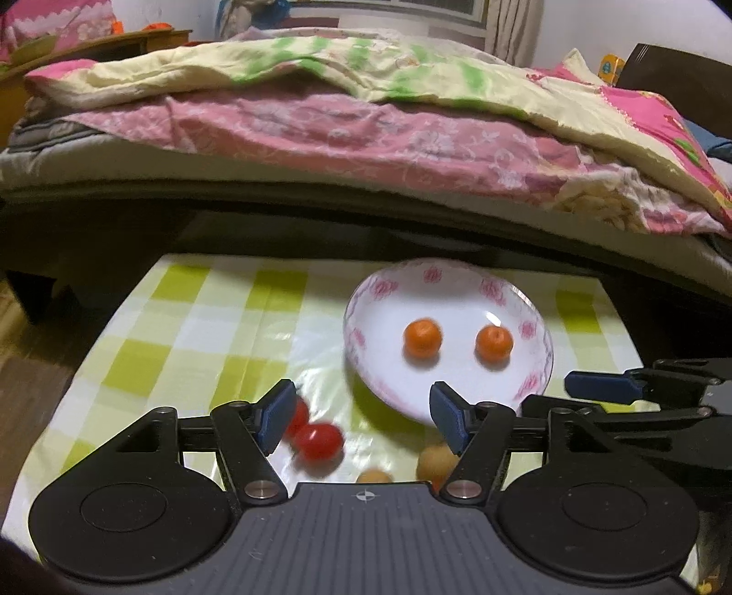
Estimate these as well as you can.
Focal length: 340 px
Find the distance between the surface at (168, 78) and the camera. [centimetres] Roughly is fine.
28 centimetres
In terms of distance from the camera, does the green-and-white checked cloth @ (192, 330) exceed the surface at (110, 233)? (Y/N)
N
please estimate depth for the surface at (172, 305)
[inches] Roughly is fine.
12 inches
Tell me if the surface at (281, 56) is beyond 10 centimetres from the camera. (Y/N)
Y
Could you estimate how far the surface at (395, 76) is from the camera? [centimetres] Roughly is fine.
33 centimetres
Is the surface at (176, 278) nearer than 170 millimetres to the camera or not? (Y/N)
N
